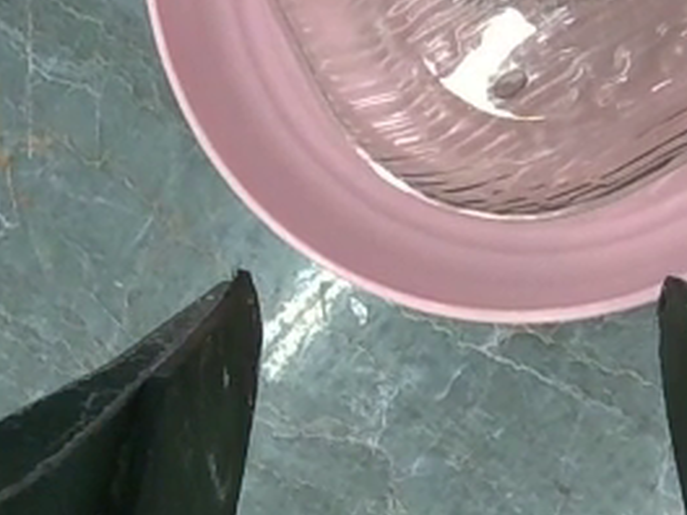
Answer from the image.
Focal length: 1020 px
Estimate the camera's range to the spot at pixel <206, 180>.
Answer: Approx. 30.4 cm.
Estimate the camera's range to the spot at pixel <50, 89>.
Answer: Approx. 32.7 cm.
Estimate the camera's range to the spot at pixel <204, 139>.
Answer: Approx. 26.7 cm.
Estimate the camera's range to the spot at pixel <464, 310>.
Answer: Approx. 23.8 cm.
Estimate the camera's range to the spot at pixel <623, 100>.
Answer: Approx. 23.6 cm.
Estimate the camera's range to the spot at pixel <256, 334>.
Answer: Approx. 15.3 cm.
